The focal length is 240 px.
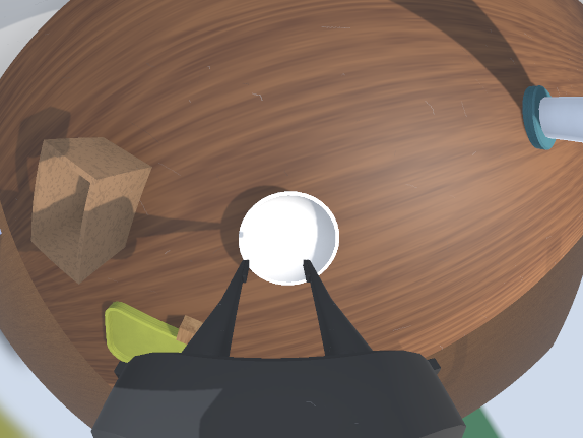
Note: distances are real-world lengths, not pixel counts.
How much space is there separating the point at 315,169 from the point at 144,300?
0.753ft

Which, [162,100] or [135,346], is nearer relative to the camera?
[162,100]

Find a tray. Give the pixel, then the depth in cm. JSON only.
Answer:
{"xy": [136, 334], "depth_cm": 23.7}

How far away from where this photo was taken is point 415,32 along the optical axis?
0.528 ft

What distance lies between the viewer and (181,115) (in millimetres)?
174

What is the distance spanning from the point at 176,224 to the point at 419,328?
31.5 cm

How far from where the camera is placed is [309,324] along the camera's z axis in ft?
0.801

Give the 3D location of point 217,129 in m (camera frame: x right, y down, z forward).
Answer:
(-0.060, -0.073, 0.181)

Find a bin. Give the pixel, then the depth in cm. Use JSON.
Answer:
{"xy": [68, 199], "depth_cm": 15.3}

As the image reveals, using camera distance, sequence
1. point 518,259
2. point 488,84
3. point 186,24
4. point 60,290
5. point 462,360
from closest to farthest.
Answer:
point 186,24 → point 488,84 → point 60,290 → point 518,259 → point 462,360

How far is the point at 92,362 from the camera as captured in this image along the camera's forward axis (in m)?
0.261

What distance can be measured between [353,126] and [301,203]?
0.080 metres

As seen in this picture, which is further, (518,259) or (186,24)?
(518,259)

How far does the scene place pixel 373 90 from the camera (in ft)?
0.587

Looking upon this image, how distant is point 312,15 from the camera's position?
0.509 feet

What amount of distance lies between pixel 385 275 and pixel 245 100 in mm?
213

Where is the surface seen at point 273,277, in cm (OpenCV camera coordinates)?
(-1.5, 5.1, 20.4)

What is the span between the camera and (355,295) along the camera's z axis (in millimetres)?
237

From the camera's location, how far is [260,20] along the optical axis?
0.154m

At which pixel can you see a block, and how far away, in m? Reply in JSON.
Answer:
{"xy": [188, 329], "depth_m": 0.215}

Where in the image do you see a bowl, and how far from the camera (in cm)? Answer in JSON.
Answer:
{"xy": [288, 237], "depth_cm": 20.8}
